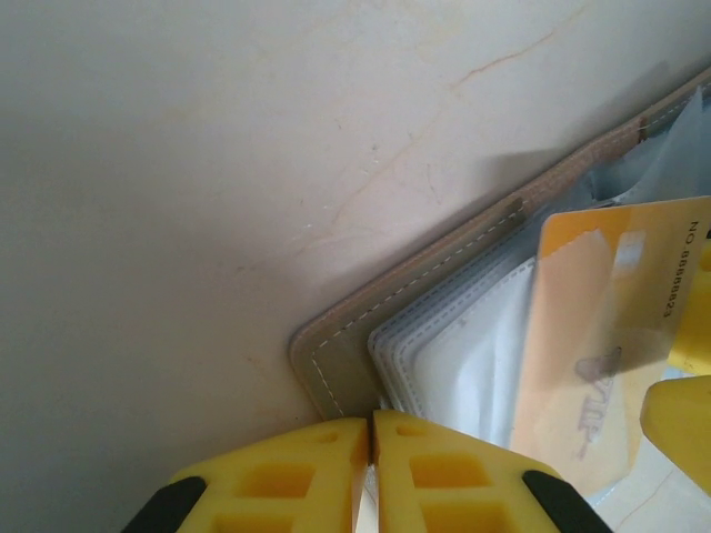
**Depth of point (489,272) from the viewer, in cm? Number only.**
8.4

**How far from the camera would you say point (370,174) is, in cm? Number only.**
7.3

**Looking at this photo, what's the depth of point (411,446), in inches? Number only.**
2.8

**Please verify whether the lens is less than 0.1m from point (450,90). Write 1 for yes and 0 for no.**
1

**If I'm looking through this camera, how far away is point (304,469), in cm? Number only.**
6.8

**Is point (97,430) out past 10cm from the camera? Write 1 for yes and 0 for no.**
0

